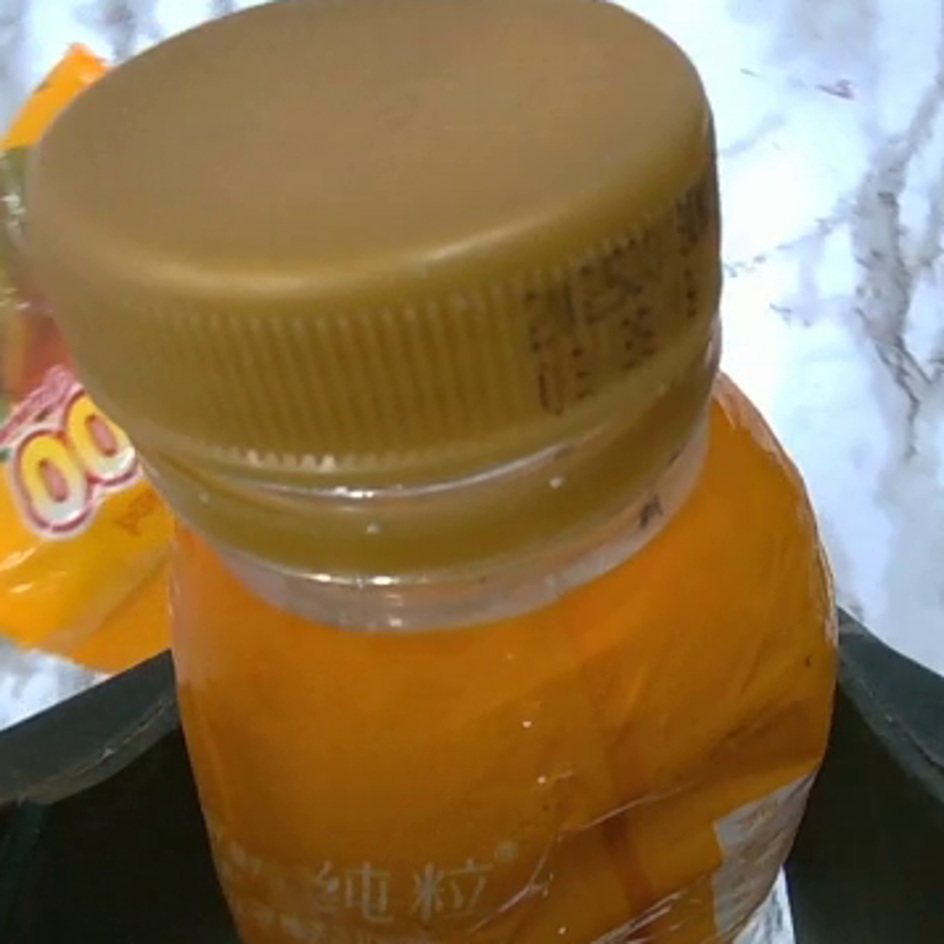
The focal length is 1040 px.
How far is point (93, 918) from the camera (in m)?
0.08
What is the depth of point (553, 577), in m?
0.07
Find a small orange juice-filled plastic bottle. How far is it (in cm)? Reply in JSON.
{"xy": [374, 249], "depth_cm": 4.8}
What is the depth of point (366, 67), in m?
0.06
